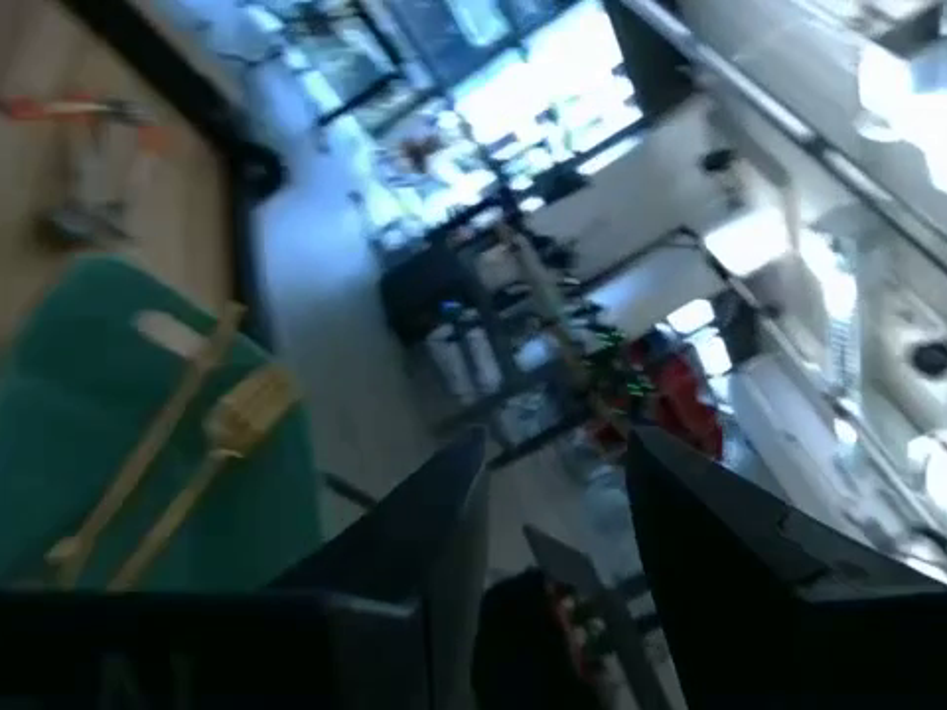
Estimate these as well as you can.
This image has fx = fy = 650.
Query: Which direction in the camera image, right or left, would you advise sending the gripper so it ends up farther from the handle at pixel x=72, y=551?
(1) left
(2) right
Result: 2
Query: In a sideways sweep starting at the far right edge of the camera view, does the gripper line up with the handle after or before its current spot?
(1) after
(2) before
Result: 1
